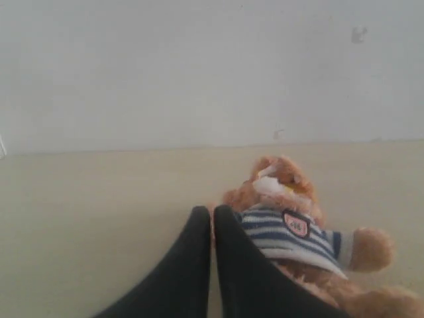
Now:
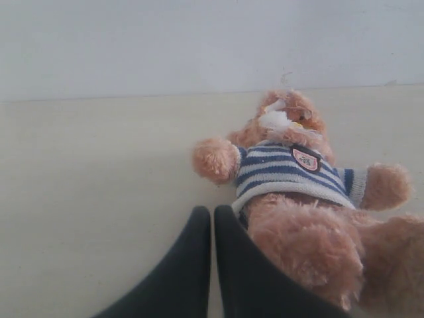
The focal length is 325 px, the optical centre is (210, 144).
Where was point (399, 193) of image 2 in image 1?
[383, 257]
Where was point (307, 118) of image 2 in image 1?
[297, 182]
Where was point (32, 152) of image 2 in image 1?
[38, 208]
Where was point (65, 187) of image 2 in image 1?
[70, 245]
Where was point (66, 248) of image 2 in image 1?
[70, 310]
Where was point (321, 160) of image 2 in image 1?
[311, 225]
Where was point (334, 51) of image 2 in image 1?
[322, 111]
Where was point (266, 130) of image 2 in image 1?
[259, 195]
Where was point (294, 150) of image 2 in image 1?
[285, 215]
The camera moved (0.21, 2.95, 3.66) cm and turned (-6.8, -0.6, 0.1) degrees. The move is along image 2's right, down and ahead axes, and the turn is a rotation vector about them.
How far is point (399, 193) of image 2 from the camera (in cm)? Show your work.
Match in image 1: (383, 257)
Lens distortion: small
Without the rotation = (383, 257) rotated by (6.8, 0.6, -0.1) degrees = (382, 215)
Shift in y = 215 − 193 = 22 px
Pixels from centre = 215 − 144 = 71 px
Depth = (focal length × move down − pixels from centre × move ahead) ÷ shift = (325 × 2.95 − 71 × 3.66) ÷ 22 = (958.75 − 259.86) ÷ 22 = 698.89 ÷ 22 = 31.8 cm
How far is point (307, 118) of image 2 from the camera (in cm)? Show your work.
Match in image 1: (297, 182)
Lens distortion: small
Without the rotation = (297, 182) rotated by (6.8, 0.6, -0.1) degrees = (300, 143)
Shift in y = 143 − 118 = 25 px
Pixels from centre = 143 − 144 = -1 px
Depth = (focal length × move down − pixels from centre × move ahead) ÷ shift = (325 × 2.95 − (-1) × 3.66) ÷ 25 = (958.75 − (-3.66)) ÷ 25 = 962.41 ÷ 25 = 38.5 cm
